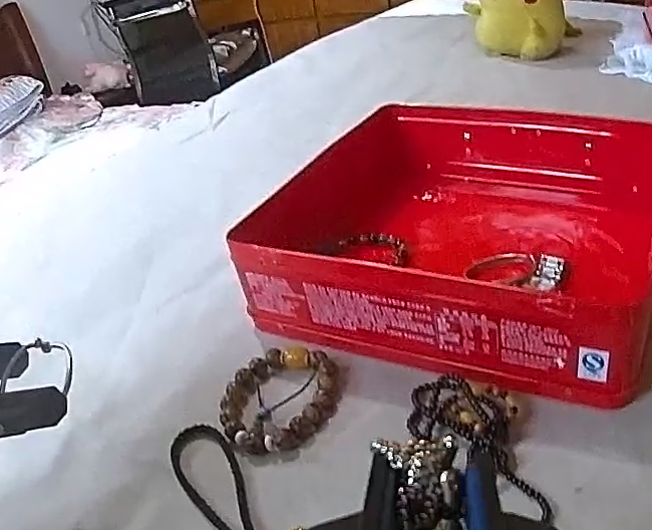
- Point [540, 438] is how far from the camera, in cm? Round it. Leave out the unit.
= 28
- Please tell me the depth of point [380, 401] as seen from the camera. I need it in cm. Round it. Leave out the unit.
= 32
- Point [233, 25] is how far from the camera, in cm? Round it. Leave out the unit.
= 280
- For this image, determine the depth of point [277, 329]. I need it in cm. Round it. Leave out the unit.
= 39
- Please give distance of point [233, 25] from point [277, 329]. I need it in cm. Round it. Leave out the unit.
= 272
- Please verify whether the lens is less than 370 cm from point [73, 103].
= Yes
